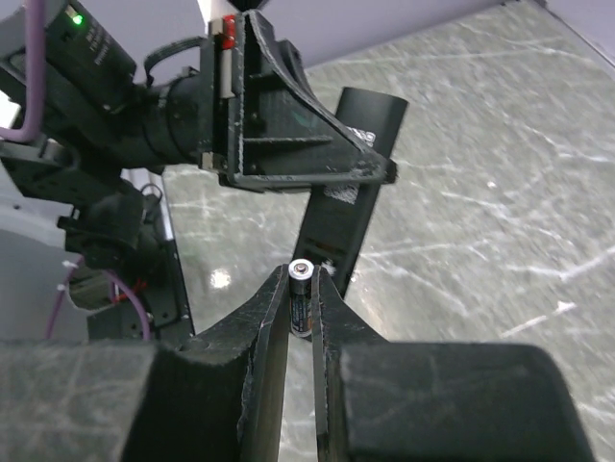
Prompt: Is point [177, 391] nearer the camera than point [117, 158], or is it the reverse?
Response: Point [177, 391].

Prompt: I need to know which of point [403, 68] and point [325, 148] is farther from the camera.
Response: Point [403, 68].

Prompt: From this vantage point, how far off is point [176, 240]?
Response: 52.3 cm.

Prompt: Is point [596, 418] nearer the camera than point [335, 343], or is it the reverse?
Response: Point [335, 343].

